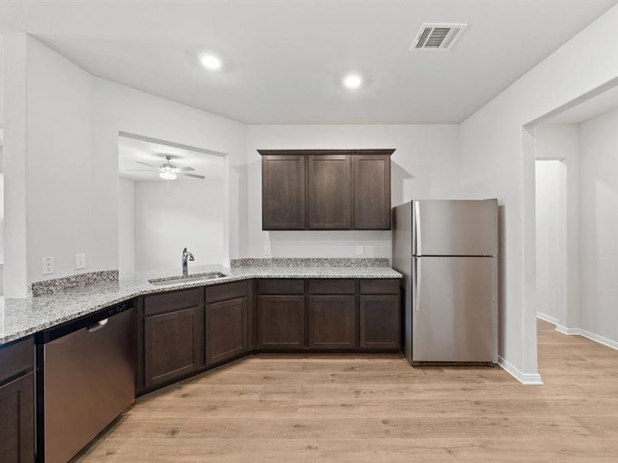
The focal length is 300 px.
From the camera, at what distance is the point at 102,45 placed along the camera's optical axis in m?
2.31

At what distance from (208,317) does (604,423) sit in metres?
3.19

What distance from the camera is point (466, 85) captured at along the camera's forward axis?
112 inches

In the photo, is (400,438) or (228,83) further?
(228,83)

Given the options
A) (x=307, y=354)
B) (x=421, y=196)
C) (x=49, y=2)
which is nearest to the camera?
(x=49, y=2)

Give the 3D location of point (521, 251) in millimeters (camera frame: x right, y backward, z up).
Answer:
(1948, -2730, -188)

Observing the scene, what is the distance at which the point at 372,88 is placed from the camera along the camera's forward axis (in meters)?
2.93

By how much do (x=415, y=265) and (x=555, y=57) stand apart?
2.00 m

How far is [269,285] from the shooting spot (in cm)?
331

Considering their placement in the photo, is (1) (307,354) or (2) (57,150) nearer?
(2) (57,150)

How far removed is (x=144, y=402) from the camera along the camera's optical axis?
245 centimetres

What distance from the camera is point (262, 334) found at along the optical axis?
330cm

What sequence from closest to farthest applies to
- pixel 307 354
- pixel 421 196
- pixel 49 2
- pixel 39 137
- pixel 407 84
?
pixel 49 2 → pixel 39 137 → pixel 407 84 → pixel 307 354 → pixel 421 196

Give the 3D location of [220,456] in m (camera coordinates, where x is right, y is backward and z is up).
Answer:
(-0.54, -1.87, -1.38)

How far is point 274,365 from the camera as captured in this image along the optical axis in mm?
3108

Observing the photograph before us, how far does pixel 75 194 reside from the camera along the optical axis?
2.53 meters

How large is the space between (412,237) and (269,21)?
85.4 inches

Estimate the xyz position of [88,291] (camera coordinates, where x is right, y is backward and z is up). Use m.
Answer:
(-1.69, -2.37, -0.46)

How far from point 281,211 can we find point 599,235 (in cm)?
384

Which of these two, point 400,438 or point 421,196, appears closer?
point 400,438

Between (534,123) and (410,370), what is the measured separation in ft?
8.34

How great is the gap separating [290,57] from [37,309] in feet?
8.01

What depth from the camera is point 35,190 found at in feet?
7.27
